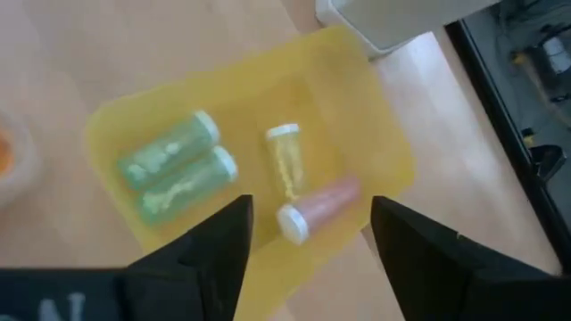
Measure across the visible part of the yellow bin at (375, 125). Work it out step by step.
Real size ~ 20.4 cm
Edges: (138, 239), (384, 99)
Size in pixels = sqrt((384 - 138)**2 + (239 - 99)**2) = 283 px
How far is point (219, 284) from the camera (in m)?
0.073
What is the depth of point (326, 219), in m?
0.229
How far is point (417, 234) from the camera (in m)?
0.070
